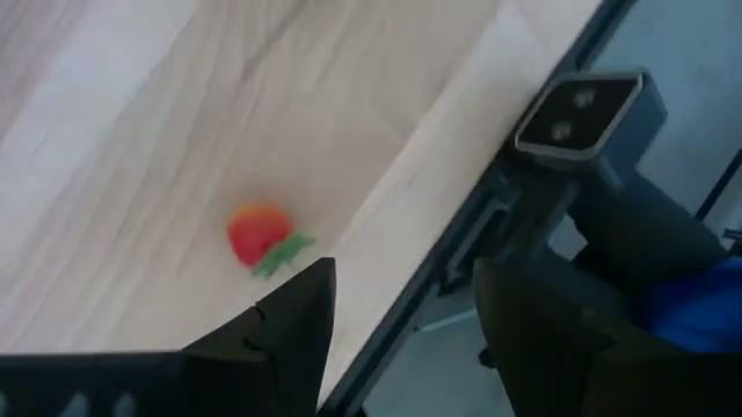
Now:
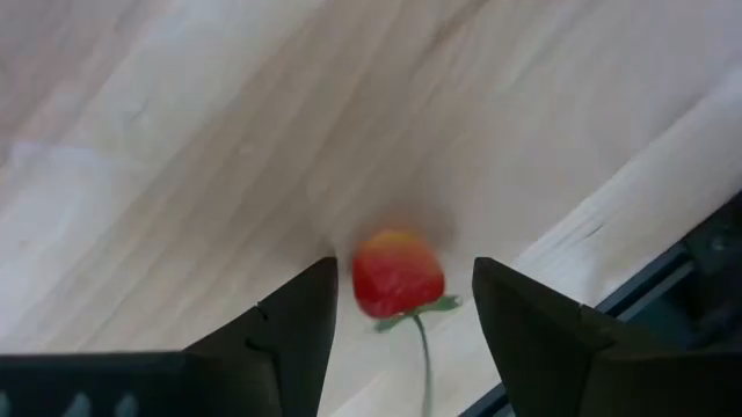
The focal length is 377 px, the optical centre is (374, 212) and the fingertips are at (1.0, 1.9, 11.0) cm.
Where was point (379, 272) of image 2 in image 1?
[247, 234]
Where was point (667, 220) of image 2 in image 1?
[463, 169]
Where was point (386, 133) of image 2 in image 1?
[225, 141]
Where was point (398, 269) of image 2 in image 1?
[260, 229]
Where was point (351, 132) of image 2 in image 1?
[200, 144]
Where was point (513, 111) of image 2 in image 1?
[316, 109]
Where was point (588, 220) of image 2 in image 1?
[402, 176]
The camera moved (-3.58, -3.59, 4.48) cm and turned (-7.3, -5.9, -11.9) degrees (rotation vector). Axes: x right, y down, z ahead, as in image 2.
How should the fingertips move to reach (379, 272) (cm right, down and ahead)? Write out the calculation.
Same point in image 1: (247, 234)
Lens distortion: small
With the camera's turn undone = (247, 234) rotated by (7.3, 5.9, 11.9) degrees = (291, 164)
Parallax in y = 164 − 272 = -108 px
Pixels from centre = 164 − 212 = -48 px
Depth = (focal length × move down − pixels from centre × move ahead) / parallax = (377 × (-3.59) − (-48) × 4.48) / (-108) = (-1353.43 − (-215.04)) / (-108) = -1138.39 / (-108) = 10.5 cm
Right of the camera = (x − centre x) × depth / focal length = (379 − 374) × 10.5 / 377 = 0.1 cm
Down from the camera = (y − centre y) × depth / focal length = (272 − 212) × 10.5 / 377 = 1.7 cm
Offset = (right, down, depth) − fingertips = (0.1, 1.7, 10.5) − (1.0, 1.9, 11.0) = (-0.9, -0.2, -0.5) cm
Between the fingers? yes
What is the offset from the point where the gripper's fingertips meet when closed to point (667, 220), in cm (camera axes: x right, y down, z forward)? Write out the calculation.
Same point in image 1: (463, 169)
Lens distortion: small
With the camera's turn undone = (463, 169) rotated by (7.3, 5.9, 11.9) degrees = (520, 142)
Parallax in x = 520 − 667 = -147 px
Pixels from centre = 520 − 374 = 146 px
Depth = (focal length × move right − pixels from centre × move ahead) / parallax = (377 × (-3.58) − 146 × 4.48) / (-147) = (-1349.66 − 654.08) / (-147) = -2003.74 / (-147) = 13.6 cm
Right of the camera = (x − centre x) × depth / focal length = (667 − 374) × 13.6 / 377 = 10.6 cm
Down from the camera = (y − centre y) × depth / focal length = (220 − 212) × 13.6 / 377 = 0.3 cm
Offset = (right, down, depth) − fingertips = (10.6, 0.3, 13.6) − (1.0, 1.9, 11.0) = (9.6, -1.6, 2.6) cm
Between the fingers? no
